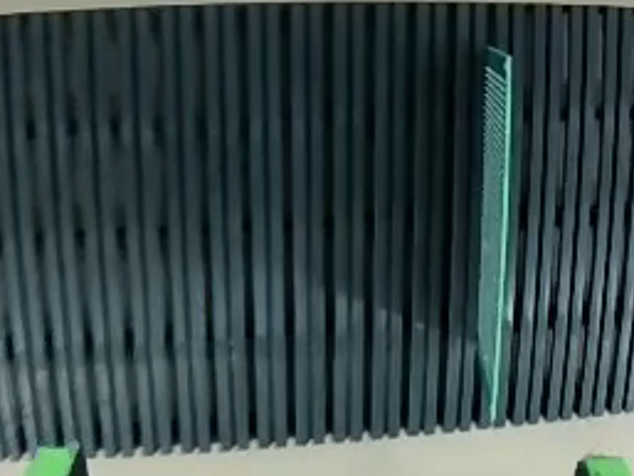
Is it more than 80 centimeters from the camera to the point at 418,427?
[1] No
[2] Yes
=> 1
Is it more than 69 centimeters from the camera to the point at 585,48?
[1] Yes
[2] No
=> 2
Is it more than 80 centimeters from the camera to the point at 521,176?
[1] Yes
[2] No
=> 2
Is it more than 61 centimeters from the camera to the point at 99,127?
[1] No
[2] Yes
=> 1
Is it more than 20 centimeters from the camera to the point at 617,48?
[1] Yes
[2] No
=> 1
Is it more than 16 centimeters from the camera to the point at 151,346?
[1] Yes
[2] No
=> 1
